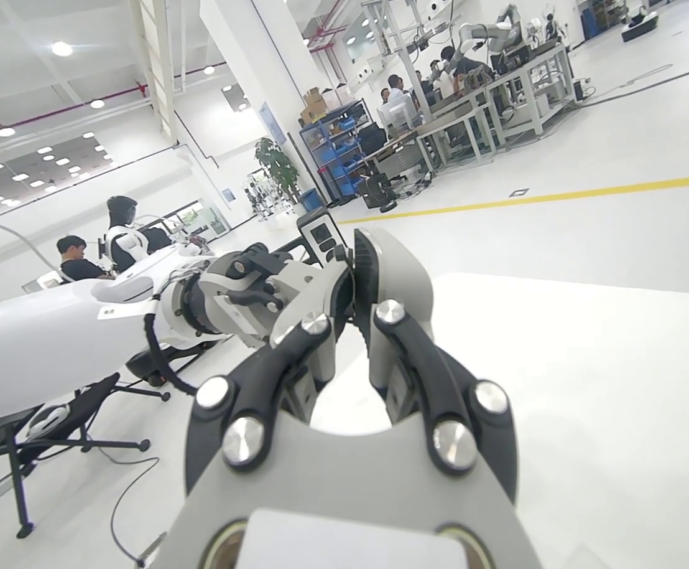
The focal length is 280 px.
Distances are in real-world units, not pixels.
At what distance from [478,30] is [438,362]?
3906 mm

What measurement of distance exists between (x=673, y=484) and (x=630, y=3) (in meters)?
7.24

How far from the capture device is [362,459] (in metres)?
0.06

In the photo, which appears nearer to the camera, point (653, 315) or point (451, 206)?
point (653, 315)

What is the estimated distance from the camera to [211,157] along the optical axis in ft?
18.46

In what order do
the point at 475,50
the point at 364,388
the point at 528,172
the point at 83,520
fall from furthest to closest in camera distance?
the point at 475,50
the point at 528,172
the point at 83,520
the point at 364,388

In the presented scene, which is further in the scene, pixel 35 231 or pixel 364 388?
pixel 35 231

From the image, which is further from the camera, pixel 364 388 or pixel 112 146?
pixel 112 146

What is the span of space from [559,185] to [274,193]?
483.6 centimetres

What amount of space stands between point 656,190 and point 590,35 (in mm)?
5246

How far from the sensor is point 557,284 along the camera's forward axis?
374 millimetres

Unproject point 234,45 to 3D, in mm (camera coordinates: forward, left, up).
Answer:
(3694, 1648, 3561)

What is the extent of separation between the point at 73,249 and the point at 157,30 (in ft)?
13.80

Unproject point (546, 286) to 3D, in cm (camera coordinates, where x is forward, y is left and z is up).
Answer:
(38.1, -28.1, 0.0)

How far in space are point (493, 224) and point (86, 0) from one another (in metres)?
6.25

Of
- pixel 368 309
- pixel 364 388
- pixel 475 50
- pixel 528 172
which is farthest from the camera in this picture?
pixel 475 50

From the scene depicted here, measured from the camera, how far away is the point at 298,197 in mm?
5161

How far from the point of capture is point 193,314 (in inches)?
9.10

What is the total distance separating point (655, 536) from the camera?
7.50 inches

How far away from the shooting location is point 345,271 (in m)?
0.11

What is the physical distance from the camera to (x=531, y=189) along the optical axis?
2.13 meters

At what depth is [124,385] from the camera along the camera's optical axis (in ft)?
7.70

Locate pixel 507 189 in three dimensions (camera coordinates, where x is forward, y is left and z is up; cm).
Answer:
(234.5, -146.5, 86.3)
